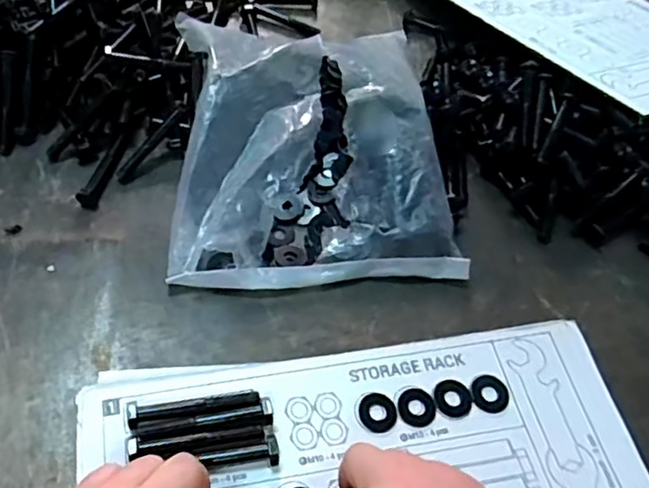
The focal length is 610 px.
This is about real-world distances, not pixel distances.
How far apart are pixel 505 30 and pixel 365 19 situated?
159 mm

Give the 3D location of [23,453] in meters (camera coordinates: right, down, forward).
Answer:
(-0.187, 0.131, 0.367)

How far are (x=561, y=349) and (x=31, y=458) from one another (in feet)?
1.155

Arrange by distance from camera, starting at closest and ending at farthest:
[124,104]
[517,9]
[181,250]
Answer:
[181,250], [124,104], [517,9]

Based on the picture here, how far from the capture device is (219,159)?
18.93 inches

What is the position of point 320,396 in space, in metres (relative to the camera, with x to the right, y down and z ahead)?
(-0.003, 0.097, 0.389)

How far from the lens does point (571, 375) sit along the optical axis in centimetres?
41.9

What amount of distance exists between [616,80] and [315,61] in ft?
0.787

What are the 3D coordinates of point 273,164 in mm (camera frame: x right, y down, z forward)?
(-39, -60, 461)

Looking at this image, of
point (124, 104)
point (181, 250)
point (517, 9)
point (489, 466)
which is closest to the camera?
point (489, 466)

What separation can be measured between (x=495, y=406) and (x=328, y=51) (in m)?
0.308

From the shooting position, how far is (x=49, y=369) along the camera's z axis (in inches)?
15.67

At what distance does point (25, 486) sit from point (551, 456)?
0.321 m

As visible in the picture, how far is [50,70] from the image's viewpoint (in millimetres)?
502

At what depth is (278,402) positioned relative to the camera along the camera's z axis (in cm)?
38.4

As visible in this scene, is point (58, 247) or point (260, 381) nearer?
point (260, 381)

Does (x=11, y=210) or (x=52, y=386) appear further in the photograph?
(x=11, y=210)

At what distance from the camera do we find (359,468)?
1.048 ft

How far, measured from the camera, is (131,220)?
0.470 m

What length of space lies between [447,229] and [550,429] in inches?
6.20

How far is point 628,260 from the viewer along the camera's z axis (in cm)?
51.1

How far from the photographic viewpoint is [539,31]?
57.7 centimetres
